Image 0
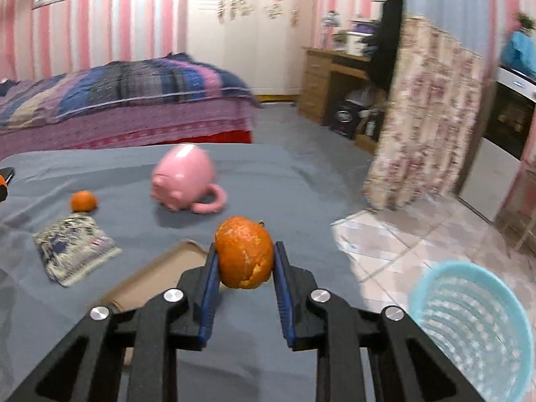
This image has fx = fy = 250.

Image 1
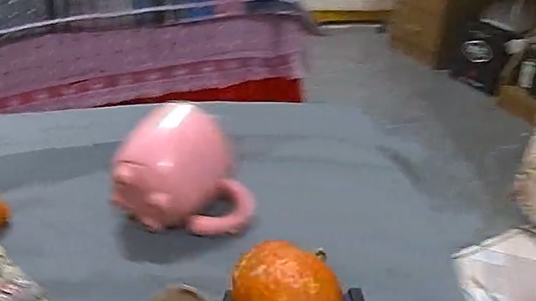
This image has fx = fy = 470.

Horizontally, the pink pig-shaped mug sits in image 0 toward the left.
